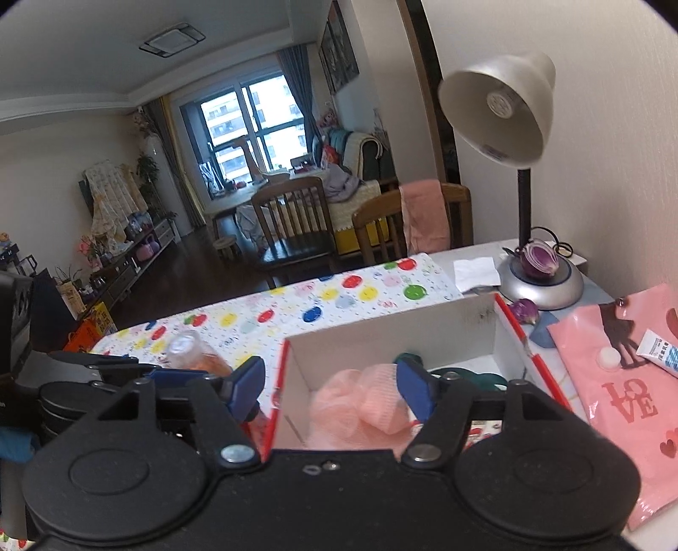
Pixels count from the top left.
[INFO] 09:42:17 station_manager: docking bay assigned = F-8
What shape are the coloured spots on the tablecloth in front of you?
The coloured spots are round.
The purple onion at (540, 256) — depth, in cm?
43 cm
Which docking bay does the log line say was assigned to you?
Docking bay F-8
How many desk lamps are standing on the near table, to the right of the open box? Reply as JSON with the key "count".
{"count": 1}
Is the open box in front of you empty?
No, there are things inside the box, including something soft and pink.
